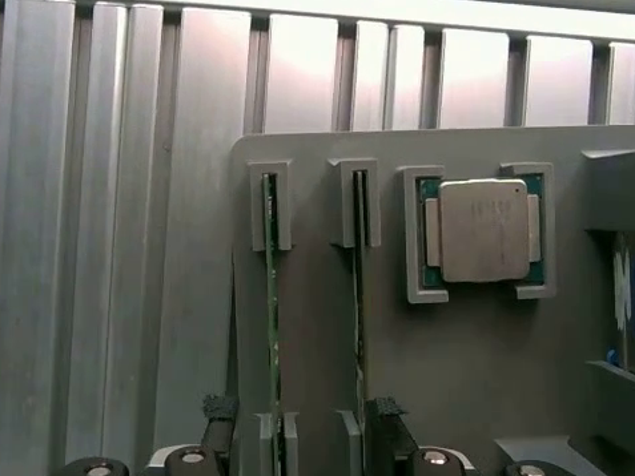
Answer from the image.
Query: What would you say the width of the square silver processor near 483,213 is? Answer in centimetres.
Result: approximately 3.9 centimetres
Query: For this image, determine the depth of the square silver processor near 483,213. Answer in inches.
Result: approximately 8.7 inches
